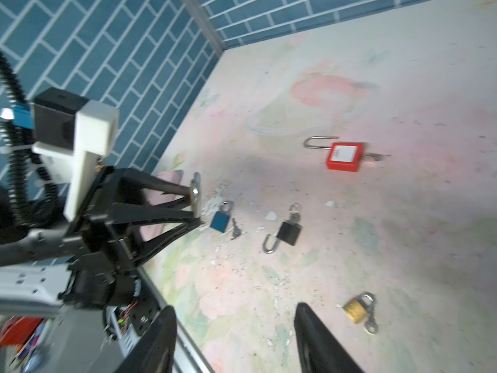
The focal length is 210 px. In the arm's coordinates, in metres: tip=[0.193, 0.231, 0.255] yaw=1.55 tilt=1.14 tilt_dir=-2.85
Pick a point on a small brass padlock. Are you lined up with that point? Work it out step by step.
Small brass padlock: at (355, 309)
Where the gripper would land, going straight down: (338, 331)
Error right in the picture ≈ 0.028 m
Error up in the picture ≈ 0.021 m
Picture right, in the arm's axes = (cos(yaw), sin(yaw)) = (cos(1.55), sin(1.55)) = (0.021, 1.000)
Picture up, in the arm's axes = (-sin(yaw), cos(yaw)) = (-1.000, 0.021)
Move = error right × picture right + error up × picture up = 0.028 × (0.021, 1.000) + 0.021 × (-1.000, 0.021) = (-0.020, 0.028) m
Target = tip + move = (0.193, 0.231) + (-0.020, 0.028) = (0.173, 0.259) m
Distance to move = √((-0.020)² + 0.028²) = 0.034 m
Lined up (within 0.02 m)? 0.034 ≥ 0.02, so no
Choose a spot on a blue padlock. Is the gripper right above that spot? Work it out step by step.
Blue padlock: at (220, 220)
Where the gripper would land, going straight down: (338, 331)
Error right in the picture ≈ -0.175 m
Error up in the picture ≈ 0.186 m
Picture right, in the arm's axes = (cos(yaw), sin(yaw)) = (cos(1.55), sin(1.55)) = (0.021, 1.000)
Picture up, in the arm's axes = (-sin(yaw), cos(yaw)) = (-1.000, 0.021)
Move = error right × picture right + error up × picture up = -0.175 × (0.021, 1.000) + 0.186 × (-1.000, 0.021) = (-0.190, -0.171) m
Target = tip + move = (0.193, 0.231) + (-0.190, -0.171) = (0.003, 0.060) m
Distance to move = √((-0.190)² + (-0.171)²) = 0.256 m
Lined up (within 0.02 m)? 0.256 ≥ 0.02, so no
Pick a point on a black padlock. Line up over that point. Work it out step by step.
Black padlock: at (289, 232)
Where the gripper would land, going straight down: (338, 331)
Error right in the picture ≈ -0.038 m
Error up in the picture ≈ 0.128 m
Picture right, in the arm's axes = (cos(yaw), sin(yaw)) = (cos(1.55), sin(1.55)) = (0.021, 1.000)
Picture up, in the arm's axes = (-sin(yaw), cos(yaw)) = (-1.000, 0.021)
Move = error right × picture right + error up × picture up = -0.038 × (0.021, 1.000) + 0.128 × (-1.000, 0.021) = (-0.129, -0.035) m
Target = tip + move = (0.193, 0.231) + (-0.129, -0.035) = (0.064, 0.196) m
Distance to move = √((-0.129)² + (-0.035)²) = 0.134 m
Lined up already (within 0.02 m)? 0.134 ≥ 0.02, so no
